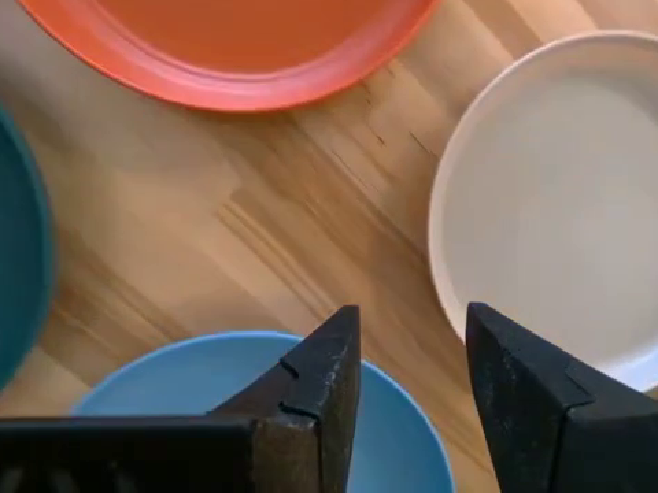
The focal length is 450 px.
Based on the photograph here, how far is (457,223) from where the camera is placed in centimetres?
22.7

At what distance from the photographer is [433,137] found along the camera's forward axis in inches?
8.68

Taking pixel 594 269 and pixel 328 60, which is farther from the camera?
pixel 594 269

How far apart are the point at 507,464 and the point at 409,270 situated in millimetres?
156

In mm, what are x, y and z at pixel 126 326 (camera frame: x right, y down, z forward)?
(-99, 40, 229)

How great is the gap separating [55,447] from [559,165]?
0.800 ft

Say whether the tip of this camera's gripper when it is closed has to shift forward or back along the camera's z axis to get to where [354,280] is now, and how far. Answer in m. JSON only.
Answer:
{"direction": "forward", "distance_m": 0.122}

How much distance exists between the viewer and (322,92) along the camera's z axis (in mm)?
186

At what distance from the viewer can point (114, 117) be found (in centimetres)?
21.4

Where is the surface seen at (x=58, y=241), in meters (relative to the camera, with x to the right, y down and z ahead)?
(-0.127, -0.002, 0.221)

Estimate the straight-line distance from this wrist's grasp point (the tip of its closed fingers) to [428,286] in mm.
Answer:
129

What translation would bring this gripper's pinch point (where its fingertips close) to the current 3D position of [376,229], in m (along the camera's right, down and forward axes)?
(0.003, -0.027, 0.119)

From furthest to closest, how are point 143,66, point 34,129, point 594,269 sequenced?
point 594,269 > point 34,129 > point 143,66

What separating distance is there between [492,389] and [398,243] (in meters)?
0.148

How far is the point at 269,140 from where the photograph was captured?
0.715 ft

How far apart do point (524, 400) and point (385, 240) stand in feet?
0.525

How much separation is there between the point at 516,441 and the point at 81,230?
213 mm

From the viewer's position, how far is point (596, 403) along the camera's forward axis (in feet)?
0.188

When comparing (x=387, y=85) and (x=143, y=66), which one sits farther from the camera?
(x=387, y=85)

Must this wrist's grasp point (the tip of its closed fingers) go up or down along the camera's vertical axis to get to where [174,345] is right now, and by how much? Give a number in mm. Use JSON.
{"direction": "down", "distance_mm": 25}

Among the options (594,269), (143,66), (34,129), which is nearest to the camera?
(143,66)

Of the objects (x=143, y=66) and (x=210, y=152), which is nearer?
(x=143, y=66)

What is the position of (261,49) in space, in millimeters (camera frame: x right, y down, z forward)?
(-29, -87, 199)

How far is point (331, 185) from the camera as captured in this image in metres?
0.222

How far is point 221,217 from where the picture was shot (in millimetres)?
223

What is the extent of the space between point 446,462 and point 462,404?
4.1 centimetres

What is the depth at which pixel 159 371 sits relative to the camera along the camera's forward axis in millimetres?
209
